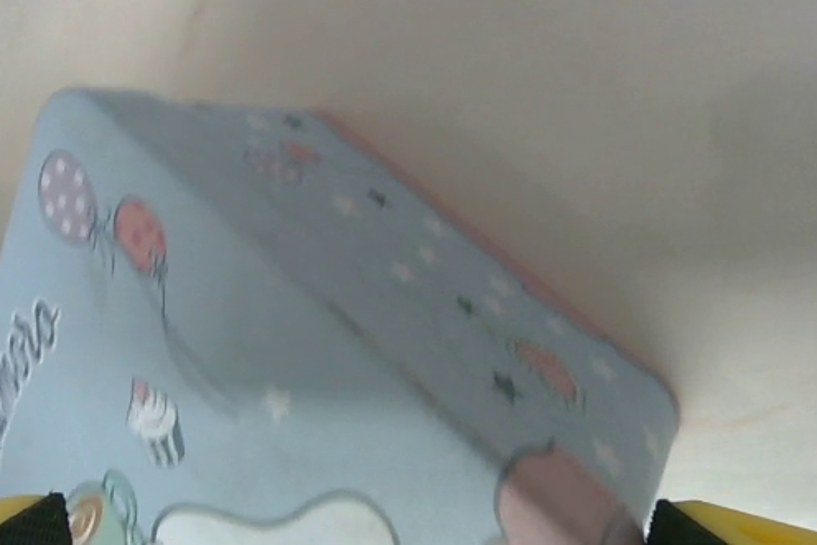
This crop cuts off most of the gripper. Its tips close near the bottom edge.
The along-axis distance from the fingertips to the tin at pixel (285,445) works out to 9 mm.
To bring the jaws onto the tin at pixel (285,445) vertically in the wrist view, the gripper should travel 8 mm up.
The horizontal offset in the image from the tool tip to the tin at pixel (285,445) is 11 mm left.
